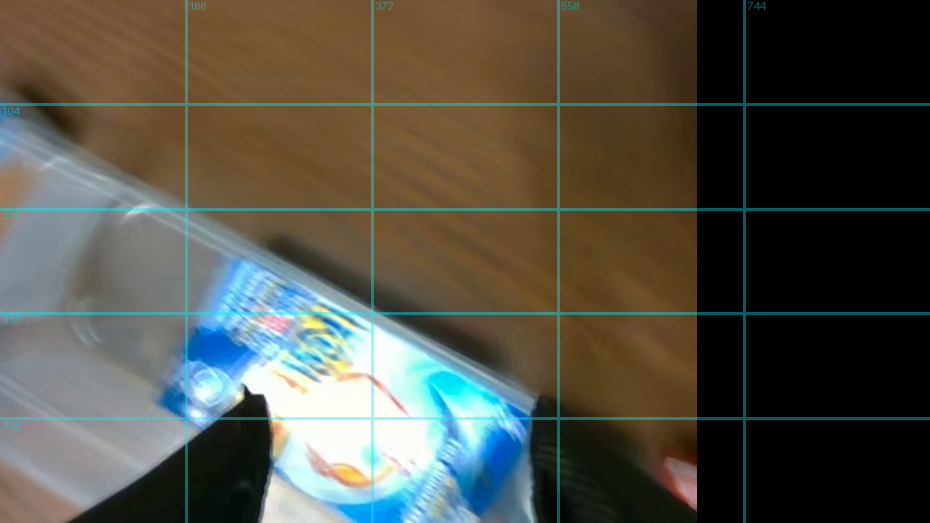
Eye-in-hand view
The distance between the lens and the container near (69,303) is 309 mm.
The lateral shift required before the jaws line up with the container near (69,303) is 219 mm to the left.
